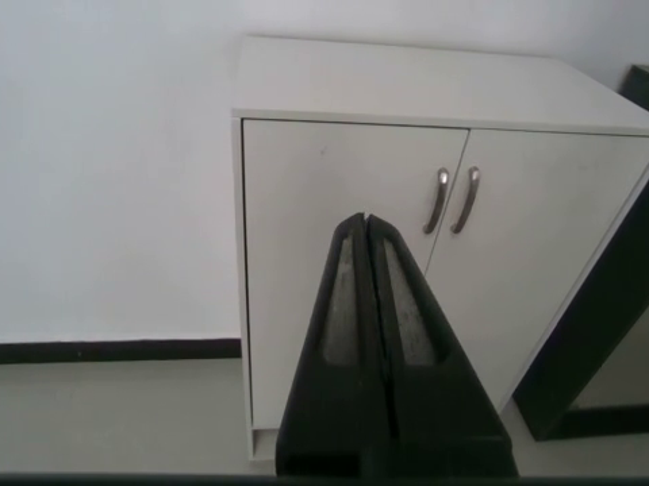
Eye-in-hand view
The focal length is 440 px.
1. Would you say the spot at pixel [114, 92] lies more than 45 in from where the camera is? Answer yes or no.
No
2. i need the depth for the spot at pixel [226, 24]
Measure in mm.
490 mm
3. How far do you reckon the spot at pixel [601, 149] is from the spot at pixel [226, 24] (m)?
0.399 m
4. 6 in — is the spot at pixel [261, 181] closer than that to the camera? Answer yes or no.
No
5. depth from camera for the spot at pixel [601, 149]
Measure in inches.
15.4 in
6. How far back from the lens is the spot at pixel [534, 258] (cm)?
46.7 cm
